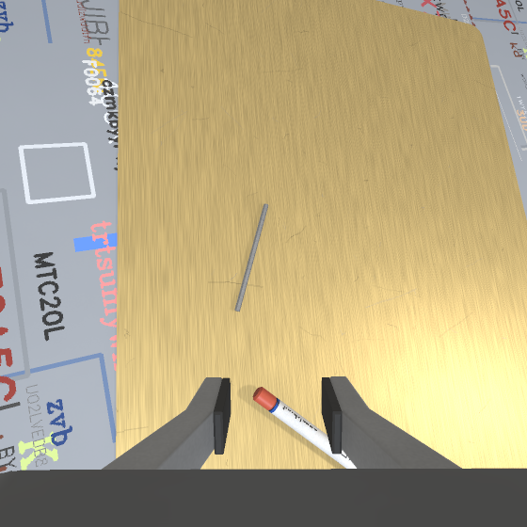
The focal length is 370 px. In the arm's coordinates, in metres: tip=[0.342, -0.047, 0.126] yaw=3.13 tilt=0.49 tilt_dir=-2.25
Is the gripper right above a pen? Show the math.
Pen: at (299, 424)
Where the gripper would land: (214, 375)
Offset right in the picture ≈ 0.045 m
Offset up in the picture ≈ -0.025 m
Picture right, in the arm's axes = (cos(yaw), sin(yaw)) = (cos(3.13), sin(3.13)) = (-1.000, 0.012)
Picture up, in the arm's axes = (-sin(yaw), cos(yaw)) = (-0.012, -1.000)
Move = offset right · picture right + offset up · picture up = 0.045 · (-1.000, 0.012) + (-0.025) · (-0.012, -1.000) = (-0.045, 0.026) m
Goal = tip + move = (0.342, -0.047) + (-0.045, 0.026) = (0.297, -0.021) m
Distance to move = √((-0.045)² + 0.026²) = 0.052 m
Lined up (within 0.02 m)? 0.052 ≥ 0.02, so no
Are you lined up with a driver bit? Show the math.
Driver bit: at (251, 258)
Where the gripper would land: (214, 375)
Offset right in the picture ≈ 0.020 m
Offset up in the picture ≈ 0.064 m
Picture right, in the arm's axes = (cos(yaw), sin(yaw)) = (cos(3.13), sin(3.13)) = (-1.000, 0.012)
Picture up, in the arm's axes = (-sin(yaw), cos(yaw)) = (-0.012, -1.000)
Move = offset right · picture right + offset up · picture up = 0.020 · (-1.000, 0.012) + 0.064 · (-0.012, -1.000) = (-0.021, -0.064) m
Goal = tip + move = (0.342, -0.047) + (-0.021, -0.064) = (0.321, -0.111) m
Distance to move = √((-0.021)² + (-0.064)²) = 0.067 m
Lined up (within 0.02 m)? 0.067 ≥ 0.02, so no
